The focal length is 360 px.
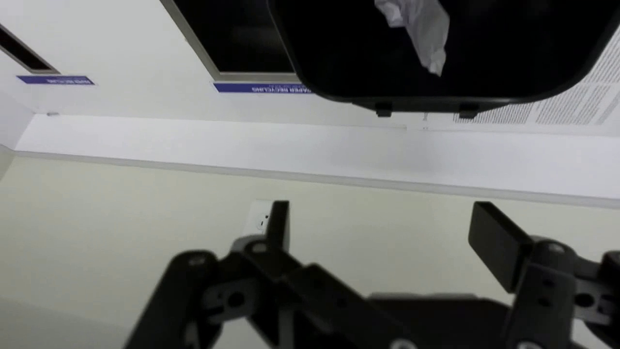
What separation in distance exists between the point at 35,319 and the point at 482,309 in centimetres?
84.4

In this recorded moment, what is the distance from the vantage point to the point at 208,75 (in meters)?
0.584

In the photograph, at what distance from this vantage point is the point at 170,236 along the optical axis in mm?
684

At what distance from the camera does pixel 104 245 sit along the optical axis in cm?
70.8

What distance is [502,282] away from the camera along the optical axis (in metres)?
0.134

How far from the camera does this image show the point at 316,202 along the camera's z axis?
646mm

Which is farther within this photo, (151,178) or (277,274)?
(151,178)

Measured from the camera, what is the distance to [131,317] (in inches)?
24.86

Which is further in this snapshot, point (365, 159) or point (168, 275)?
point (365, 159)

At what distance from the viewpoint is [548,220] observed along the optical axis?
0.560m

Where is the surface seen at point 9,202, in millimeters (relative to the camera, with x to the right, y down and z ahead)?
(-693, 61, 816)

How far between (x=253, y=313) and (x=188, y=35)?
475 mm

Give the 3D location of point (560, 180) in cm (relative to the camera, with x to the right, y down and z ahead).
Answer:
(39.2, 0.6, 56.0)

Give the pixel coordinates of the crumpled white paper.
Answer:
[426,29]

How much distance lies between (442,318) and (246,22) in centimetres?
44.8

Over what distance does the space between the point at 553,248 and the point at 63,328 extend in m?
0.798

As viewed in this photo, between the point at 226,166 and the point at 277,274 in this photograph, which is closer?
the point at 277,274

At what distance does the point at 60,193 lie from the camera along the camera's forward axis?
0.794 metres
